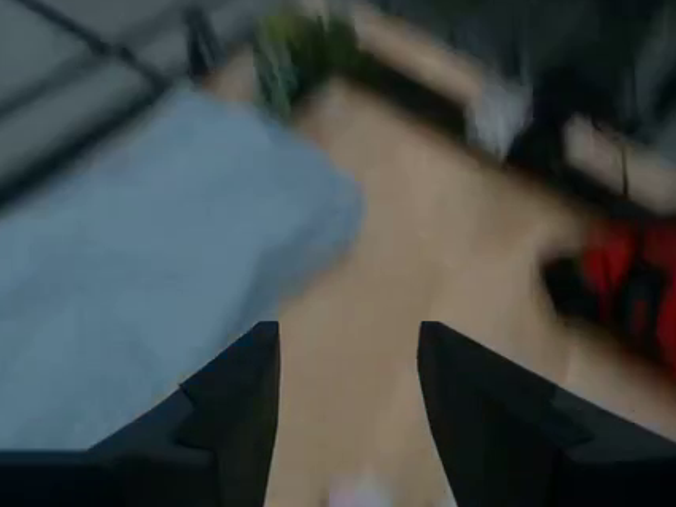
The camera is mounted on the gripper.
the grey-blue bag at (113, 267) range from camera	38.2 centimeters
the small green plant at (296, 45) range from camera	53.7 centimeters
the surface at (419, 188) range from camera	58.6 centimeters
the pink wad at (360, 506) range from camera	34.1 centimeters
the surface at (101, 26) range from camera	205.3 centimeters
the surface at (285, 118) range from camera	56.2 centimeters
